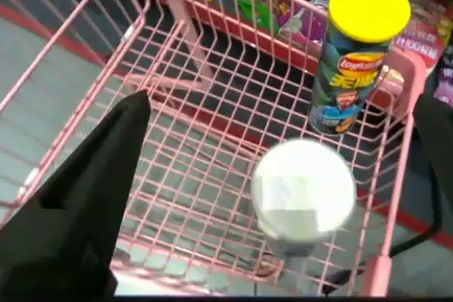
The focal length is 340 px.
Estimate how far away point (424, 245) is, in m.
0.997
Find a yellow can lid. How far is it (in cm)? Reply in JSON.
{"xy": [368, 3], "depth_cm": 29.3}
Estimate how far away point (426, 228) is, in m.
0.971
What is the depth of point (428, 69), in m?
0.620
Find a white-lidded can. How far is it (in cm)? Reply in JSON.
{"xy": [304, 187], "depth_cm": 22.2}
